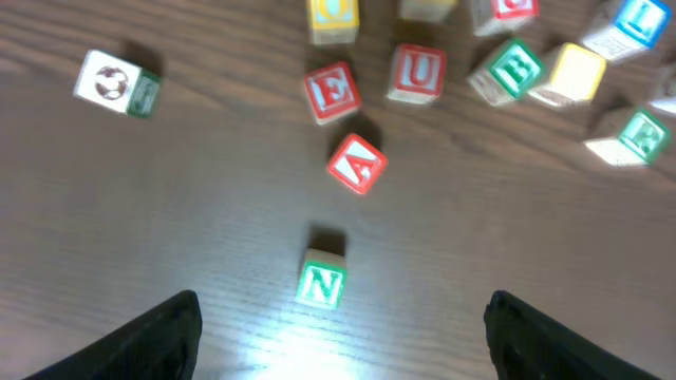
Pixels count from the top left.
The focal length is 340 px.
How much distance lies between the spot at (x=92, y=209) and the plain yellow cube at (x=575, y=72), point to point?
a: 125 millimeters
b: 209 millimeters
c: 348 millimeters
c: 348 millimeters

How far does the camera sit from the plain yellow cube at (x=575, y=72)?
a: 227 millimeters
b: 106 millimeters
a: 227 millimeters

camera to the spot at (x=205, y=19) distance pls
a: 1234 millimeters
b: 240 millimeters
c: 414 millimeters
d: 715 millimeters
b: 240 millimeters

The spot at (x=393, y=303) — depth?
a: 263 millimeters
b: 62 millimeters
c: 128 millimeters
a: 263 millimeters

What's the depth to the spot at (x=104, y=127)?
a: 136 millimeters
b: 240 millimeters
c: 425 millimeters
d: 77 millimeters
b: 240 millimeters

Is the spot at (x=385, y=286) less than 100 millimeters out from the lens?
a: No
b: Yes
a: No

